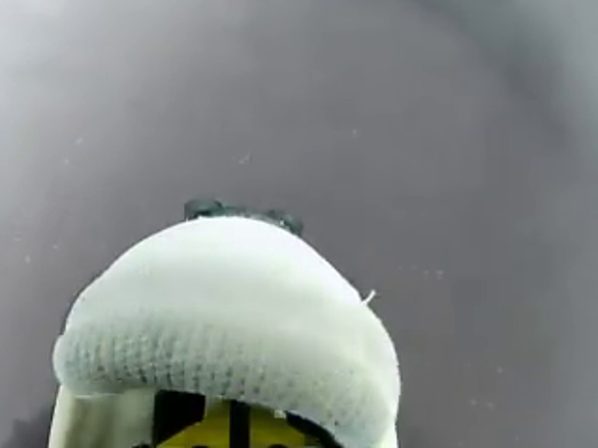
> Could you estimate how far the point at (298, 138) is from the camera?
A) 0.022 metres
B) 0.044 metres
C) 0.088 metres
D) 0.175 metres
D) 0.175 metres
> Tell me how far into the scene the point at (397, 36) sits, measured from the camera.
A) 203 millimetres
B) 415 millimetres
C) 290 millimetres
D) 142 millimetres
A) 203 millimetres
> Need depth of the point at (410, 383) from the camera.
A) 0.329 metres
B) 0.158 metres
B) 0.158 metres
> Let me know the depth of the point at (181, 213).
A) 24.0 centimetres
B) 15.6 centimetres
B) 15.6 centimetres
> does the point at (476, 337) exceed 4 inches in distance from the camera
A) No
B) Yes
B) Yes
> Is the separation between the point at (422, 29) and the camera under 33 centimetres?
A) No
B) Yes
B) Yes
